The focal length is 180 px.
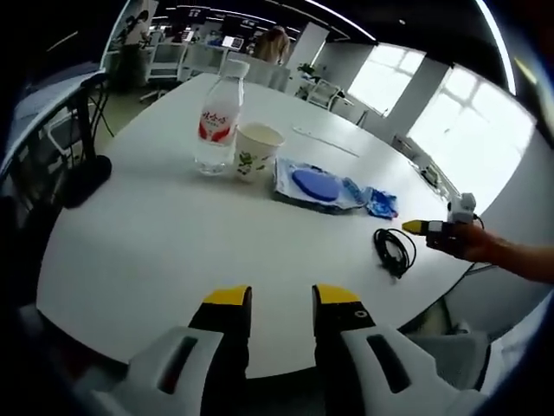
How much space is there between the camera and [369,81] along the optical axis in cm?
322.7

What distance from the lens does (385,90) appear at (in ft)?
9.249

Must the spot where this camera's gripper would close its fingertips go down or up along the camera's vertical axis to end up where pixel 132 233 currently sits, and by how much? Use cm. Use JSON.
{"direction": "up", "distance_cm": 1.9}

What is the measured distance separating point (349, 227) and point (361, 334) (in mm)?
295

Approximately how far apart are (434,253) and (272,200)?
555mm

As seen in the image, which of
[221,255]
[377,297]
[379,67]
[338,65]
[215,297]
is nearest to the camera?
[215,297]

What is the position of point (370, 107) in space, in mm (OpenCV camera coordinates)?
(1886, -2152, 3214)

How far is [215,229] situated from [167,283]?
0.300 ft

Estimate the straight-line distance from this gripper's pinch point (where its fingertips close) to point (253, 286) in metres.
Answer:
0.081

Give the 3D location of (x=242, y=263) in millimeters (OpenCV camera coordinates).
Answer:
(-46, 65, 203)

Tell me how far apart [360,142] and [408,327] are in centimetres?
83.0

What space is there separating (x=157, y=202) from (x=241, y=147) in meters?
0.143

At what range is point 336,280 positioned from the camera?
0.236m

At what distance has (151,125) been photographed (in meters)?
0.298

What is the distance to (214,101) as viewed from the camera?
0.188 metres

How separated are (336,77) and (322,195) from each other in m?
5.636

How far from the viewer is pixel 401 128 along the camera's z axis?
8.160 feet

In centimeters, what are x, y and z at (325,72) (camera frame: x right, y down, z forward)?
(139.0, -441.2, 473.1)

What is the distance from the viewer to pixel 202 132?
0.216m

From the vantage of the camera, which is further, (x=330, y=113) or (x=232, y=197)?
(x=330, y=113)

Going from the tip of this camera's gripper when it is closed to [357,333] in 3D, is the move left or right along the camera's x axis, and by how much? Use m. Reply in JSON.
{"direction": "right", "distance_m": 0.029}

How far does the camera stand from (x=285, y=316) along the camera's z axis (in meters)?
0.177

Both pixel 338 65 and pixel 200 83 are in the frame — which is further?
pixel 338 65

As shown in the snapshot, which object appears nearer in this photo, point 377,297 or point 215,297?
point 215,297

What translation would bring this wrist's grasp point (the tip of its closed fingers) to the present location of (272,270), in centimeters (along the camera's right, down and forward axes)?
(-1.0, 2.6, 8.7)

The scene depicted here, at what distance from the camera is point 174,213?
0.673 ft

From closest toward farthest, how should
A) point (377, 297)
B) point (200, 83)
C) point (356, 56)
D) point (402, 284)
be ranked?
point (377, 297) < point (402, 284) < point (200, 83) < point (356, 56)
